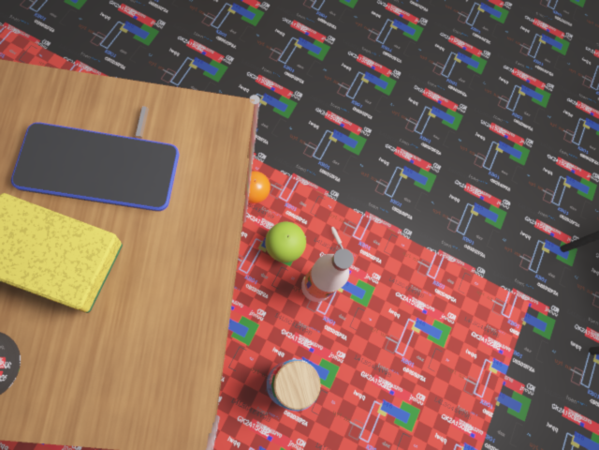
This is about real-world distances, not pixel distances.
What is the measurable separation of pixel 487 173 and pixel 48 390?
1.808 m

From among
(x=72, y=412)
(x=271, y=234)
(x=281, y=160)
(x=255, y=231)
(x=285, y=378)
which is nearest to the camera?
(x=72, y=412)

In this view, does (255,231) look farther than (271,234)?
Yes

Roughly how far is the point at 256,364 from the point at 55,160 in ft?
1.756

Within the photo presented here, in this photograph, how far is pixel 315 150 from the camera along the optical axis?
1857 millimetres

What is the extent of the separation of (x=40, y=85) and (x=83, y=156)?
0.098 meters

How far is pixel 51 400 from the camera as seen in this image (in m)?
0.432

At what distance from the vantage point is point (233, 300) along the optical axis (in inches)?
36.07

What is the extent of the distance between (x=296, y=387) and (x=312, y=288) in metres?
0.173

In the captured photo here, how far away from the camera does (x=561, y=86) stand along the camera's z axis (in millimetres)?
2106

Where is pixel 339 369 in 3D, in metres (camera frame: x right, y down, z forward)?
(0.073, 0.266, 0.906)

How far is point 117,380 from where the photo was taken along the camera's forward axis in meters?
0.444

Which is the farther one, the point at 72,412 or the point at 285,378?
the point at 285,378

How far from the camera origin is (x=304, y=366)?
0.772 metres

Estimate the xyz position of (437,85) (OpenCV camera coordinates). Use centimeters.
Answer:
(56.6, -56.9, 202.0)

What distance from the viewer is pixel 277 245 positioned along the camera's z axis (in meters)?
0.892

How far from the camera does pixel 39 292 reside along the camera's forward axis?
1.397 feet

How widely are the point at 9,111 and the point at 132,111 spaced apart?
4.75 inches

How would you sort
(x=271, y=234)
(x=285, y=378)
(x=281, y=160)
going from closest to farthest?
(x=285, y=378)
(x=271, y=234)
(x=281, y=160)

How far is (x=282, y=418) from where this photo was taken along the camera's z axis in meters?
0.867

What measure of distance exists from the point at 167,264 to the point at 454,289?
26.46 inches

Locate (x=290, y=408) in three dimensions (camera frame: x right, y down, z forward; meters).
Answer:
(-0.014, 0.279, 0.753)

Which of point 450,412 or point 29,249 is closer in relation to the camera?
point 29,249
